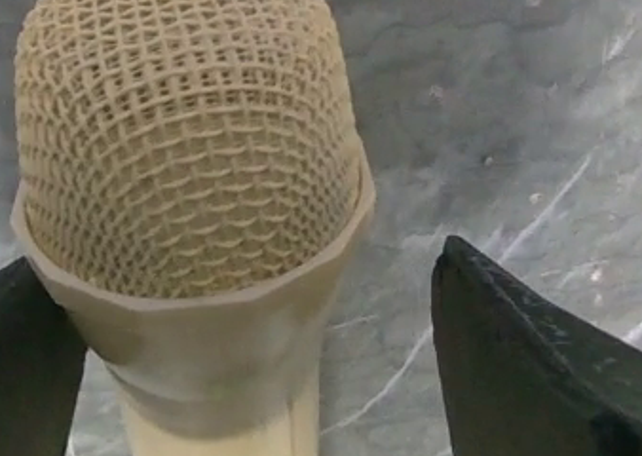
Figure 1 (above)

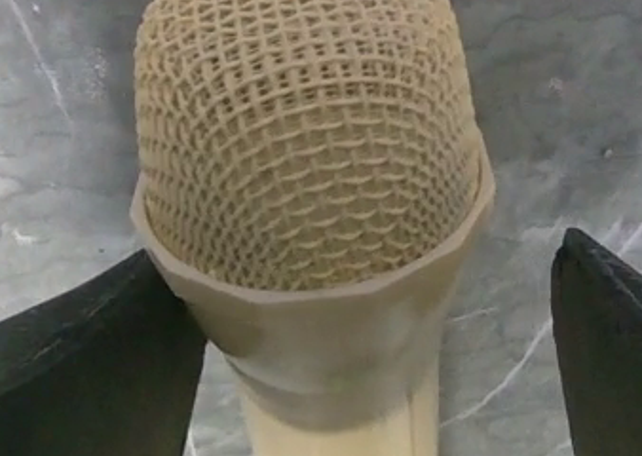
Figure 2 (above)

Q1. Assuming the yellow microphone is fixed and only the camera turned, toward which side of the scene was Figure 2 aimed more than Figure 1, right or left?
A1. Left.

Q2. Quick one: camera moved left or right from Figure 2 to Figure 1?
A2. Right.

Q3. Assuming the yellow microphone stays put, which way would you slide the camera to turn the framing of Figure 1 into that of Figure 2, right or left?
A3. Left.

